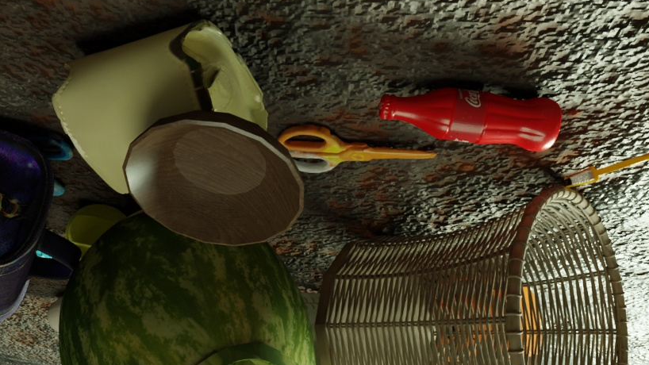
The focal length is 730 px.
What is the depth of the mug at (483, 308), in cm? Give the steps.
Edges: (435, 306), (541, 324)
Real span across the line of sight ≈ 12.0 cm
Span in pixels = sqrt((541 - 435)^2 + (324 - 306)^2) = 108 px
Distance from the camera = focal length * real span / span in pixels = 730 * 12.0 / 108 = 81.1 cm
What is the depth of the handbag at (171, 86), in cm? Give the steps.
Edges: (71, 140), (243, 60)
Real span across the line of sight ≈ 13.3 cm
Span in pixels = sqrt((243 - 71)^2 + (140 - 60)^2) = 190 px
Distance from the camera = focal length * real span / span in pixels = 730 * 13.3 / 190 = 51.1 cm
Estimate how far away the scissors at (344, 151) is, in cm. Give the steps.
Edges: (289, 152), (436, 153)
Real span across the line of sight ≈ 11.8 cm
Span in pixels = sqrt((436 - 289)^2 + (153 - 152)^2) = 147 px
Distance from the camera = focal length * real span / span in pixels = 730 * 11.8 / 147 = 58.6 cm
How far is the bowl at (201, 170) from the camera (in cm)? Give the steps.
Edges: (125, 177), (301, 177)
Real span across the line of sight ≈ 11.3 cm
Span in pixels = 301 - 125 = 176 px
Distance from the camera = focal length * real span / span in pixels = 730 * 11.3 / 176 = 46.9 cm
